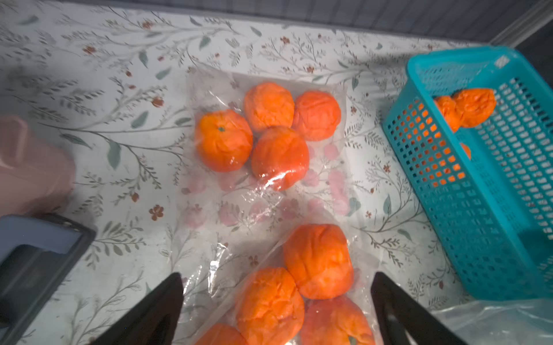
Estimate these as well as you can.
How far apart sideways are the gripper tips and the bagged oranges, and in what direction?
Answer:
right: 0.037 m
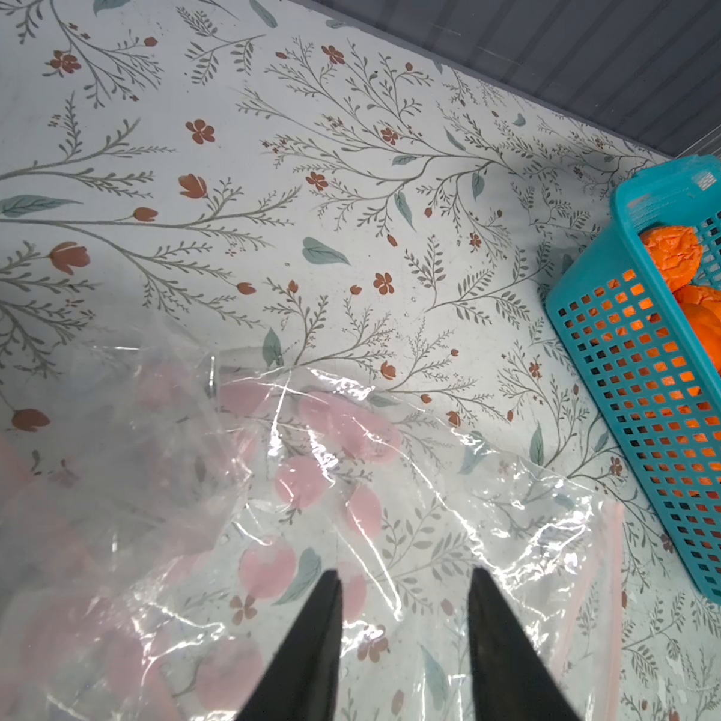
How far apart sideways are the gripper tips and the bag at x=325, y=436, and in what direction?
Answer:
left: 0.044 m
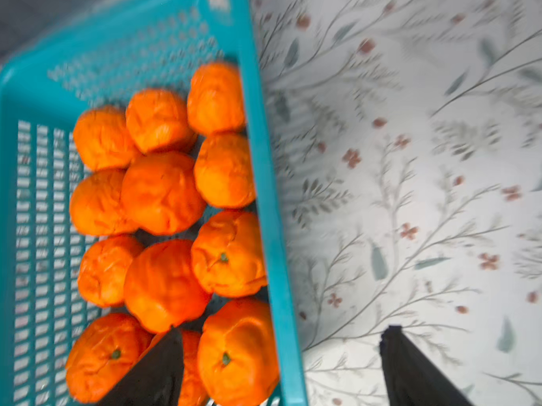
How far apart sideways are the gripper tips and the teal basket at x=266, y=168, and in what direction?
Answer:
left: 0.015 m
